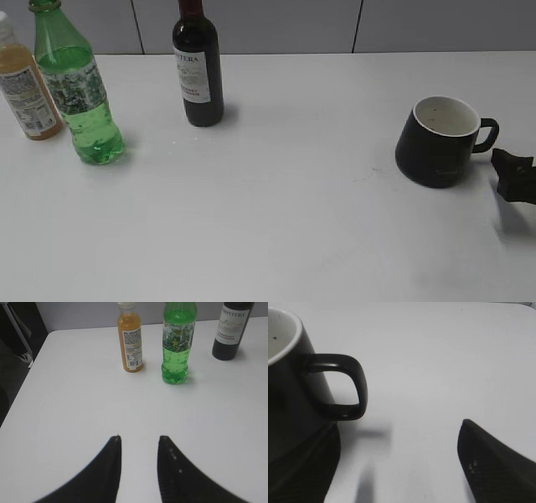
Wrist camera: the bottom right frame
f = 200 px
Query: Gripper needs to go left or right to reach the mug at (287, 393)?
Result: left
